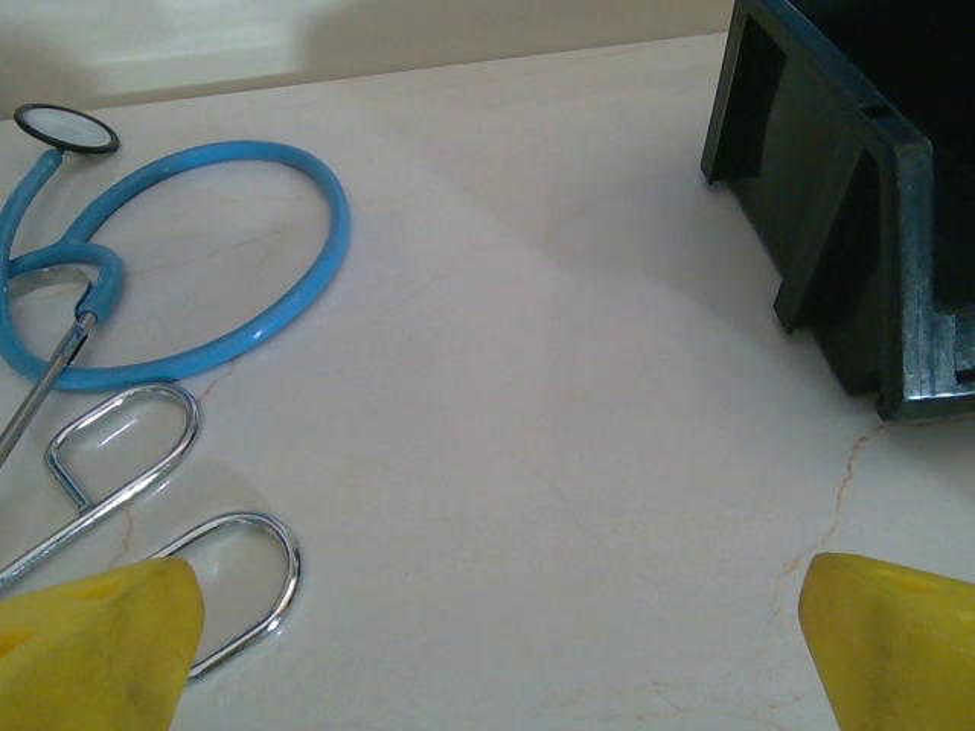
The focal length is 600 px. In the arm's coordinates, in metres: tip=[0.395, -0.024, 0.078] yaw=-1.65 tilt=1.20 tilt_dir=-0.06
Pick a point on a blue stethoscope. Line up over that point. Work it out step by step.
Blue stethoscope: at (337, 236)
Going straight down, the gripper lands at: (515, 697)
Error right in the picture ≈ -0.070 m
Error up in the picture ≈ 0.173 m
Picture right, in the arm's axes = (cos(yaw), sin(yaw)) = (cos(-1.65), sin(-1.65)) = (-0.079, -0.997)
Picture up, in the arm's axes = (-sin(yaw), cos(yaw)) = (0.997, -0.079)
Move = error right × picture right + error up × picture up = -0.070 × (-0.079, -0.997) + 0.173 × (0.997, -0.079) = (0.178, 0.056) m
Target = tip + move = (0.395, -0.024) + (0.178, 0.056) = (0.573, 0.032) m
Length of the move = √(0.178² + 0.056²) = 0.187 m
Lined up before moving (within 0.02 m)? 0.187 ≥ 0.02, so no
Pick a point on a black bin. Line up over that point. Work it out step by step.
Black bin: at (853, 198)
Going straight down, the gripper lands at: (515, 697)
Error right in the picture ≈ 0.097 m
Error up in the picture ≈ 0.105 m
Picture right, in the arm's axes = (cos(yaw), sin(yaw)) = (cos(-1.65), sin(-1.65)) = (-0.079, -0.997)
Picture up, in the arm's axes = (-sin(yaw), cos(yaw)) = (0.997, -0.079)
Move = error right × picture right + error up × picture up = 0.097 × (-0.079, -0.997) + 0.105 × (0.997, -0.079) = (0.097, -0.105) m
Target = tip + move = (0.395, -0.024) + (0.097, -0.105) = (0.492, -0.129) m
Length of the move = √(0.097² + (-0.105)²) = 0.143 m
Lined up before moving (within 0.02 m)? 0.143 ≥ 0.02, so no
